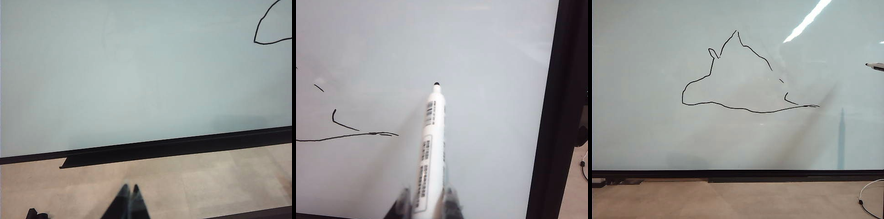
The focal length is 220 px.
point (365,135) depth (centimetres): 30.9
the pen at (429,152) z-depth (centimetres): 11.1
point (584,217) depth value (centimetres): 114.4
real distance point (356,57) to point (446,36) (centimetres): 11.1
